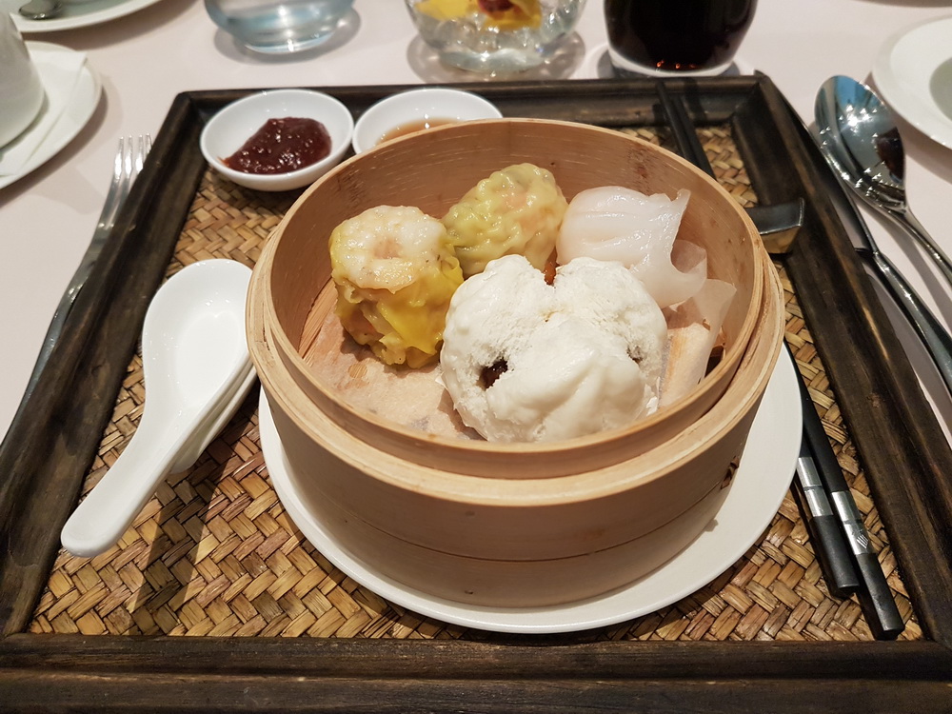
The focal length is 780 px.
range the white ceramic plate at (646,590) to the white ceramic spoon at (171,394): 17.1 cm.
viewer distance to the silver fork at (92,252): 34.1 cm.
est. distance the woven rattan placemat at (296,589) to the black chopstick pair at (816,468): 17.0 cm.
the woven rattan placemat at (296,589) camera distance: 23.8 cm.
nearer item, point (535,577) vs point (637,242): Point (535,577).
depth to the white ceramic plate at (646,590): 22.4 cm.
